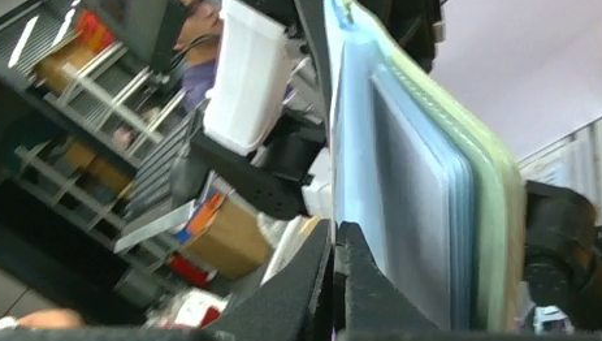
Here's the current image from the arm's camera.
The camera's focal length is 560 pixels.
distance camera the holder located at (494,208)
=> 10.4 centimetres
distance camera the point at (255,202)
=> 56.1 centimetres
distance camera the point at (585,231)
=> 44.5 centimetres
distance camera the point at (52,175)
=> 456.7 centimetres
